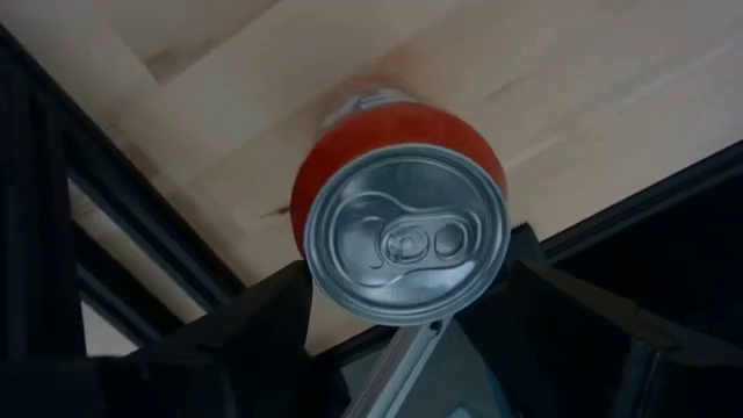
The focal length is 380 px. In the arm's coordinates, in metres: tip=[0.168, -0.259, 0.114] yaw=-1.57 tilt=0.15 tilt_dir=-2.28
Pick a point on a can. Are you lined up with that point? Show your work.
Can: pixel (398, 209)
Going straight down, the gripper lands at: (408, 278)
Error right in the picture ≈ -0.005 m
Error up in the picture ≈ 0.024 m
Picture right, in the arm's axes = (cos(yaw), sin(yaw)) = (cos(-1.57), sin(-1.57)) = (0.001, -1.000)
Picture up, in the arm's axes = (-sin(yaw), cos(yaw)) = (1.000, 0.001)
Move = error right * picture right + error up * picture up = -0.005 * (0.001, -1.000) + 0.024 * (1.000, 0.001) = (0.024, 0.005) m
New position = tip + move = (0.168, -0.259) + (0.024, 0.005) = (0.192, -0.254) m
Length of the move = sqrt(0.024^2 + 0.005^2) = 0.025 m
Lined up (within 0.02 m)? 0.025 >= 0.02, so no
